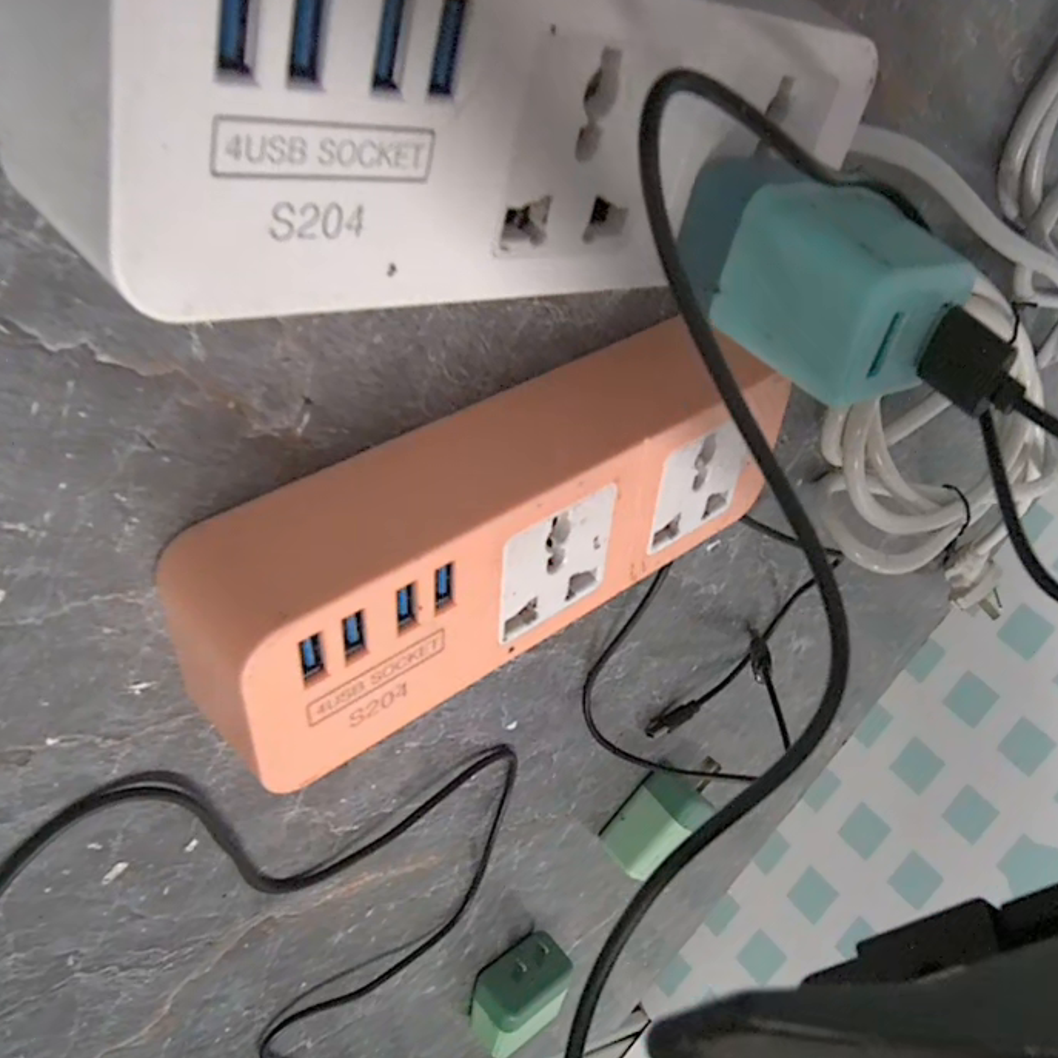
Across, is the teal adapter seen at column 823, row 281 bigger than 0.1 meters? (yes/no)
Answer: no
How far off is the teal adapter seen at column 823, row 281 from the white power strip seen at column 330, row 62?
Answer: The distance from the white power strip seen at column 330, row 62 to the teal adapter seen at column 823, row 281 is 0.089 meters.
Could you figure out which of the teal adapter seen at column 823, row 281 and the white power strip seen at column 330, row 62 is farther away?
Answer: Of the pair the teal adapter seen at column 823, row 281 and the white power strip seen at column 330, row 62, the one farther out is the teal adapter.
